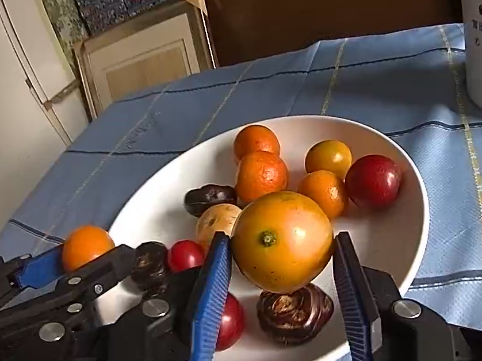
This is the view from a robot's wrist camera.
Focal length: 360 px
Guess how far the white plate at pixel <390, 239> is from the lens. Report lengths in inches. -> 8.8
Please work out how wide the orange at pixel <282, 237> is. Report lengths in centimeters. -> 3.4
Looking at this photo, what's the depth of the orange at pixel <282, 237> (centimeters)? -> 11.1
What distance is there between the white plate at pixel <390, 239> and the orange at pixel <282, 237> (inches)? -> 5.4
